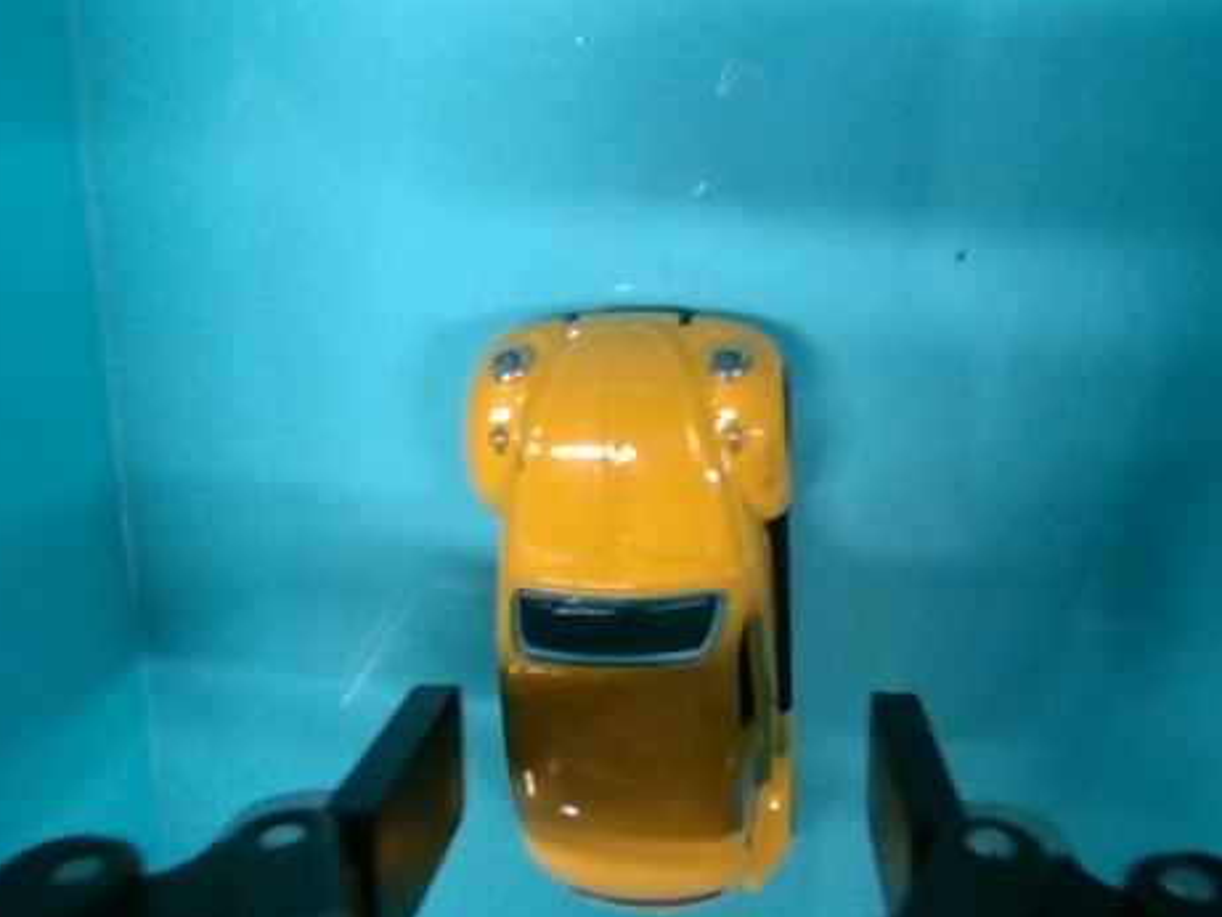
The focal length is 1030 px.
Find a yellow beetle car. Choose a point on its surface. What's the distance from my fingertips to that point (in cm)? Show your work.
Where the fingertips would meet: at (664, 776), depth ~ 16.4 cm
Yellow beetle car: at (629, 618), depth ~ 14.2 cm
Ahead = object depth - fingertip depth = 14.2 - 16.4 = -2.2 cm
Right of the fingertips ~ -0.3 cm
Down from the fingertips ~ -3.0 cm
Total distance = sqrt(ahead**2 + right**2 + down**2) = sqrt((-2.2)**2 + (-0.3)**2 + (-3.0)**2) = 3.7 cm
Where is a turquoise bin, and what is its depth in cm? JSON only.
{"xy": [1119, 271], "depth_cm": 15.7}
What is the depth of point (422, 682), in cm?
19.1
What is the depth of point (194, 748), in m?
0.20
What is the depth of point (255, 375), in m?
0.17
